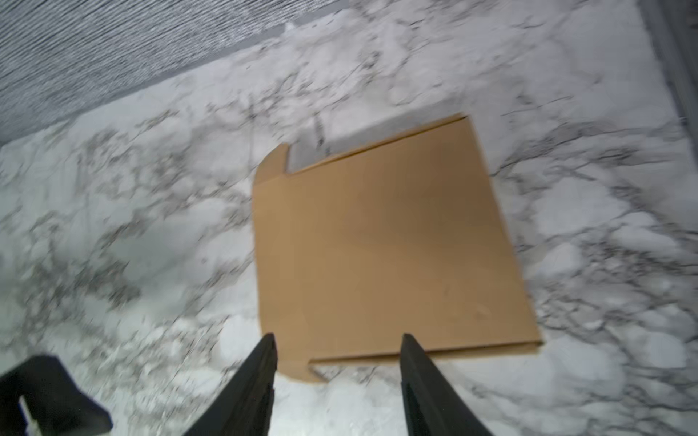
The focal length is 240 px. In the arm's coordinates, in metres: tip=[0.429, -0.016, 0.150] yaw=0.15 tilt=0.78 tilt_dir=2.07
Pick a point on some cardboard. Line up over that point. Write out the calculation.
Cardboard: at (384, 251)
Spot straight below the gripper: (380, 319)
Gap right in the image ≈ 0.005 m
Gap up in the image ≈ 0.045 m
Image right, in the arm's axes = (cos(yaw), sin(yaw)) = (cos(0.15), sin(0.15)) = (0.989, 0.149)
Image up, in the arm's axes = (-sin(yaw), cos(yaw)) = (-0.149, 0.989)
Move = gap right · image right + gap up · image up = 0.005 · (0.989, 0.149) + 0.045 · (-0.149, 0.989) = (-0.002, 0.045) m
Target = tip + move = (0.429, -0.016) + (-0.002, 0.045) = (0.427, 0.029) m
Length of the move = √((-0.002)² + 0.045²) = 0.045 m
Already lined up (within 0.02 m)? 0.045 ≥ 0.02, so no
